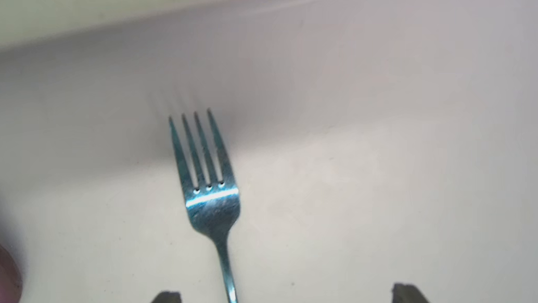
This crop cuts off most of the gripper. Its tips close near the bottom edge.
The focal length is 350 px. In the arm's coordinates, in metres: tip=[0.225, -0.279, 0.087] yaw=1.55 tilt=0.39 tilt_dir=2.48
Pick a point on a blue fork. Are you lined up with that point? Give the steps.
Blue fork: at (212, 197)
Spot straight below the gripper: (228, 200)
Offset right in the picture ≈ -0.007 m
Offset up in the picture ≈ 0.002 m
Picture right, in the arm's axes = (cos(yaw), sin(yaw)) = (cos(1.55), sin(1.55)) = (0.021, 1.000)
Picture up, in the arm's axes = (-sin(yaw), cos(yaw)) = (-1.000, 0.021)
Move = offset right × picture right + offset up × picture up = -0.007 × (0.021, 1.000) + 0.002 × (-1.000, 0.021) = (-0.002, -0.007) m
Goal = tip + move = (0.225, -0.279) + (-0.002, -0.007) = (0.223, -0.286) m
Distance to move = √((-0.002)² + (-0.007)²) = 0.007 m
Lined up (within 0.02 m)? 0.007 < 0.02, so yes
